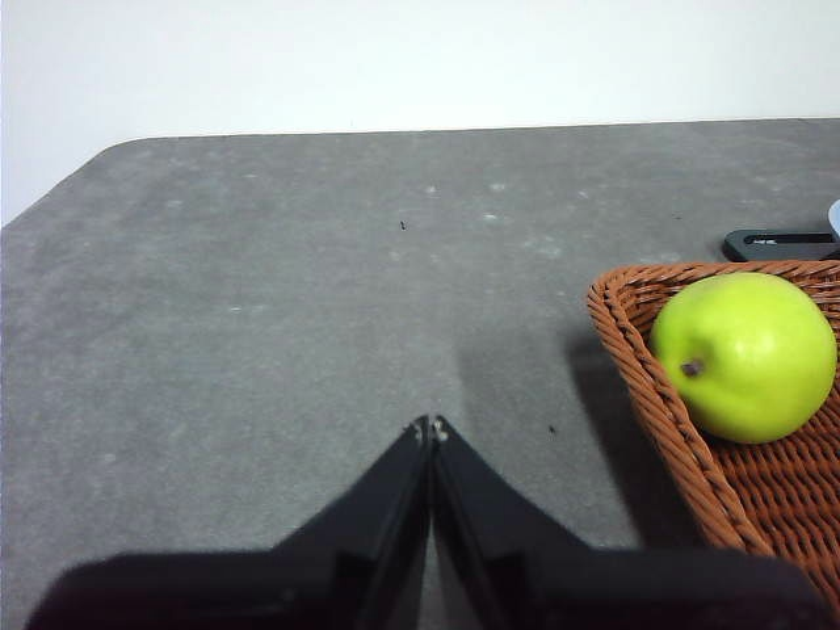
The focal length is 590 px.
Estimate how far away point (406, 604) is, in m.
0.10
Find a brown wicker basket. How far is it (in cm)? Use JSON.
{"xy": [681, 433], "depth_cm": 20.5}
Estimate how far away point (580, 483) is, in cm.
26.9
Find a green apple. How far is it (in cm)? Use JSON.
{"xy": [743, 355], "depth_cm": 23.0}
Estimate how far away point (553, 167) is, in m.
0.62
